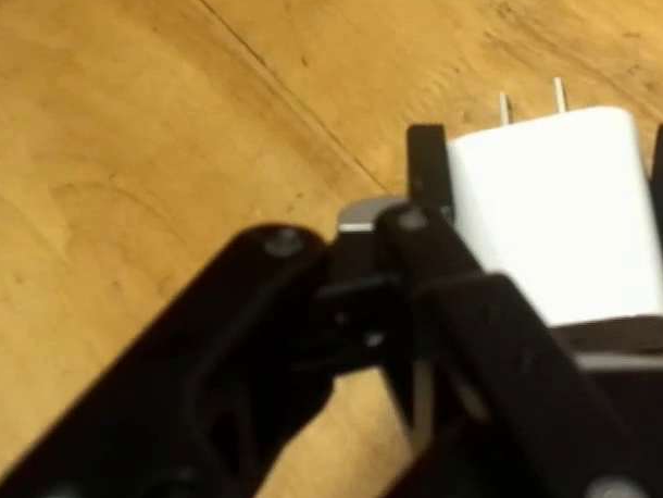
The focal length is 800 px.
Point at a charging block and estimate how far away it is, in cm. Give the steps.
Pixel: (560, 215)
Opposite edges: (533, 120), (577, 325)
Size in the image = √((577 - 533)² + (325 - 120)²) = 210 px
Physical size ≈ 4.3 cm
Depth = focal length · physical size / size in the image = 800 · 4.3 / 210 = 16.4 cm
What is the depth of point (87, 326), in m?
0.24
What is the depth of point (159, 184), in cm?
25.4
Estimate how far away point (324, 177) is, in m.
0.23
